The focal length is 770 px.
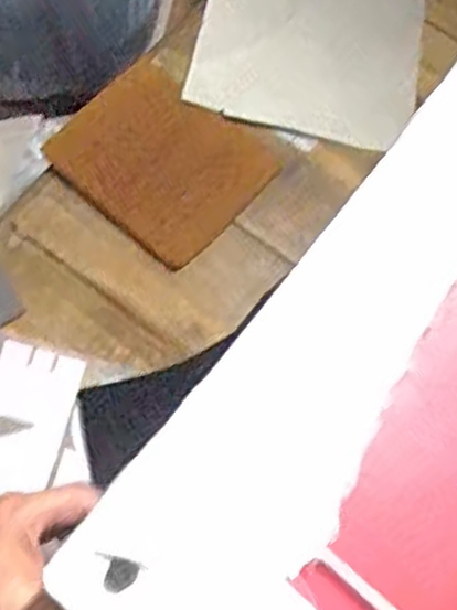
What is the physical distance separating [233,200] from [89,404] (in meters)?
0.222

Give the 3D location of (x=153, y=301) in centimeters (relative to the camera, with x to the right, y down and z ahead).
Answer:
(-6.4, -0.3, 65.8)

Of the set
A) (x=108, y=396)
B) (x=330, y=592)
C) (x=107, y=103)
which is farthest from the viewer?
(x=107, y=103)

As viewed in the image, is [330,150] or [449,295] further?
[330,150]

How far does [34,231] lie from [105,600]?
14.92 inches

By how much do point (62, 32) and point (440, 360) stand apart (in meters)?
0.540

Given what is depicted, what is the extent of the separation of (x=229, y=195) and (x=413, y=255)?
0.272 metres

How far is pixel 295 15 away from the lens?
0.772m

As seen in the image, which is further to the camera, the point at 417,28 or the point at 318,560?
the point at 417,28

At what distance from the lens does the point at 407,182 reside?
1.570 feet

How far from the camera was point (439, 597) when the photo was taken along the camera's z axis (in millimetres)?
394

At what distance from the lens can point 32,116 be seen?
0.832 m

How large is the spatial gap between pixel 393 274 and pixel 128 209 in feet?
1.004

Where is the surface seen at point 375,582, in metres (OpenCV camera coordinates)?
(0.071, 0.135, 0.390)

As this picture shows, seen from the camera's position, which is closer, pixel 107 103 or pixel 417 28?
pixel 107 103

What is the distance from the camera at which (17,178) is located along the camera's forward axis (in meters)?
0.838

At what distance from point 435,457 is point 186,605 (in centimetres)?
14.9

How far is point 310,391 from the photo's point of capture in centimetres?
42.1

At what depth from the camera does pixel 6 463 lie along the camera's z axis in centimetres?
63.1

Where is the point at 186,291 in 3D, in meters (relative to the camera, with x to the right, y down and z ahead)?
(-0.037, -0.012, 0.661)

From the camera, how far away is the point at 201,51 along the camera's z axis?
74.4 centimetres

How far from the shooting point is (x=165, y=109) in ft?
2.363

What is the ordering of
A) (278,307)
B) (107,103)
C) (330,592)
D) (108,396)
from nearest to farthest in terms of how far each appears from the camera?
(330,592)
(278,307)
(108,396)
(107,103)
